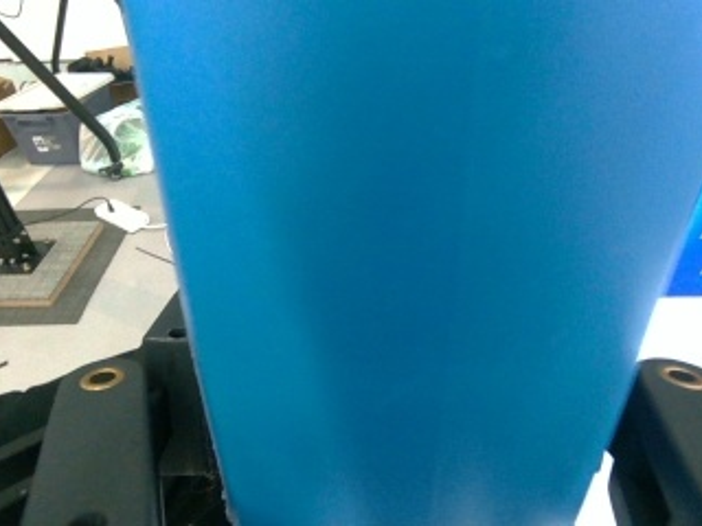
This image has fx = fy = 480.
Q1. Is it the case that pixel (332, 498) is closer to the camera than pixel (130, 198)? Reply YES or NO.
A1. YES.

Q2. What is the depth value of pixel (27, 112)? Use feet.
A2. 6.7

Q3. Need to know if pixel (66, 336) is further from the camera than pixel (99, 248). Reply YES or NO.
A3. NO.

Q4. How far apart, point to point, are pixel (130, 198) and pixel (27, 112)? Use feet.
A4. 2.3

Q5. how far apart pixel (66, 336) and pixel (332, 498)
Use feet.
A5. 4.8

